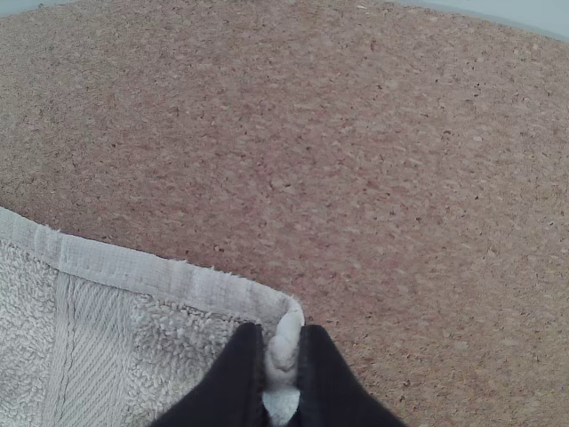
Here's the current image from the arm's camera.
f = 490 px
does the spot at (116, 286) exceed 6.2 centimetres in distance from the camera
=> Yes
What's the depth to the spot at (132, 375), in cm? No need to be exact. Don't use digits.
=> Eleven centimetres
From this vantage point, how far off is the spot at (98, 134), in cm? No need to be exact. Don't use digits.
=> Twelve centimetres
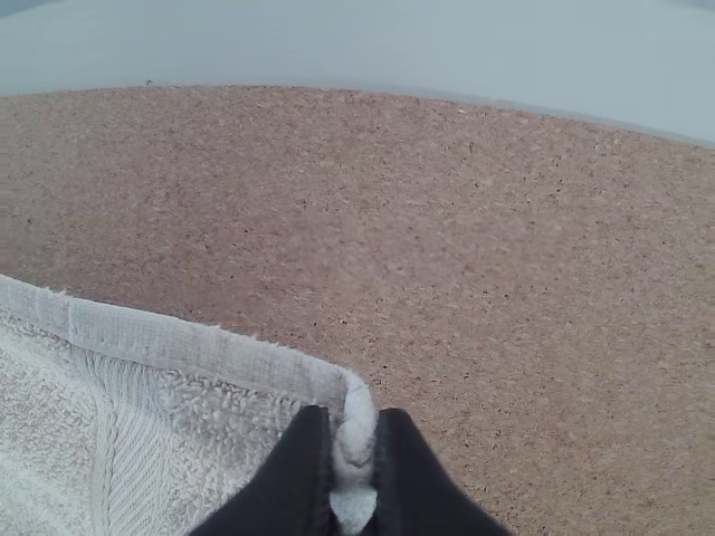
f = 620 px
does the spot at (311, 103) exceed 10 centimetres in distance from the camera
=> Yes
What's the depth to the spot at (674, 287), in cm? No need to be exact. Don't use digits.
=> Fifteen centimetres
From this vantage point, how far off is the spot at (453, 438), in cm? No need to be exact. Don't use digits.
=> Sixteen centimetres
